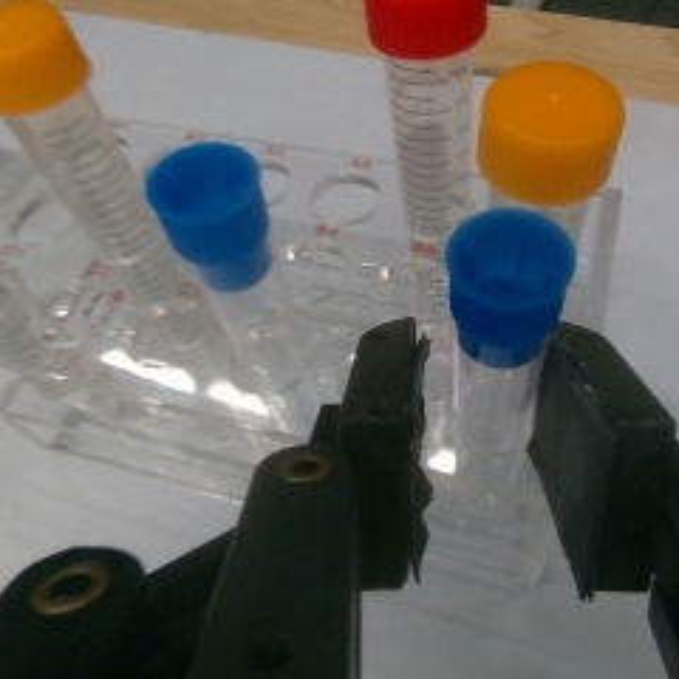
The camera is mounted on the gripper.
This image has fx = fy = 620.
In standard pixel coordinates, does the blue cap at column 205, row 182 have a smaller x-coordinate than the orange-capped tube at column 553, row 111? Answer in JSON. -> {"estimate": "yes"}
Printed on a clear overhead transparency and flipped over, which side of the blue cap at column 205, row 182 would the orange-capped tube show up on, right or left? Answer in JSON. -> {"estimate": "left"}
